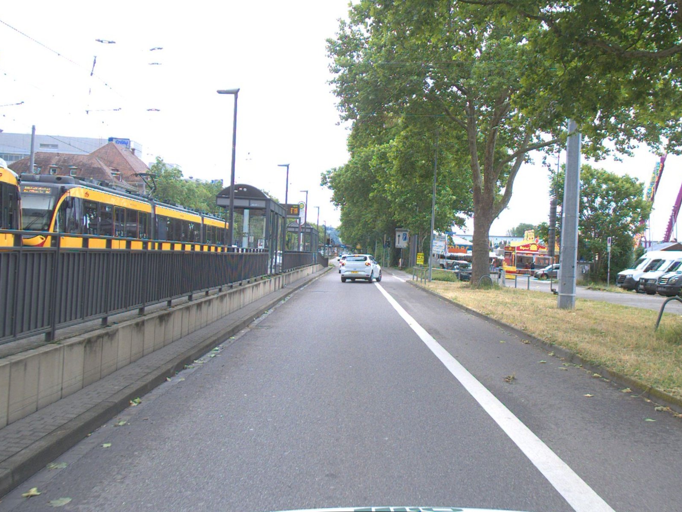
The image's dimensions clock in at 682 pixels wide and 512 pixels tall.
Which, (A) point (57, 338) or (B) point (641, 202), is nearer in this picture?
(A) point (57, 338)

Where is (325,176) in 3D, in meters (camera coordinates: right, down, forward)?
(-1.71, -8.45, 76.62)

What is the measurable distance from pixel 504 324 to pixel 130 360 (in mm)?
8954

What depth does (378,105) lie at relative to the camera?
32062mm

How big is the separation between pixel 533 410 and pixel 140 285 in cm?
513

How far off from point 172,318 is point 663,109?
1314 cm

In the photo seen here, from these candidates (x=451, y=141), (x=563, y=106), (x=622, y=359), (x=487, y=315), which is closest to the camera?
(x=622, y=359)

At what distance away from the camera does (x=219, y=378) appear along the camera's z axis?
8392 mm

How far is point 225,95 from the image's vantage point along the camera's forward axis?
17.1 m

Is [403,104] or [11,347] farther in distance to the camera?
[403,104]

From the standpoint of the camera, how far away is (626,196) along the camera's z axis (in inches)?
2015

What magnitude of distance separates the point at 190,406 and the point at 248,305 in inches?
434

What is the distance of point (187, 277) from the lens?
11.7m

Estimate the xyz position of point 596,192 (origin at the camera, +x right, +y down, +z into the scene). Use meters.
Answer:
(19.39, -4.62, 51.37)

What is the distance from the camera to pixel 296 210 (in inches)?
1530

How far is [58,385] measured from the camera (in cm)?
628

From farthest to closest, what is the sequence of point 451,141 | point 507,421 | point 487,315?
point 451,141, point 487,315, point 507,421

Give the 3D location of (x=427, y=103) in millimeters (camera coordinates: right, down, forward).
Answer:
(4097, -6909, 32478)

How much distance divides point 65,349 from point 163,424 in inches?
43.8

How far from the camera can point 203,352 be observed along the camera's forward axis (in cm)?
1009

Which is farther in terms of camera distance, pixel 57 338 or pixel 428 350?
pixel 428 350

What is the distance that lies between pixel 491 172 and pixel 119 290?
27.3 m

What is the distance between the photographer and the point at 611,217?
5084 centimetres
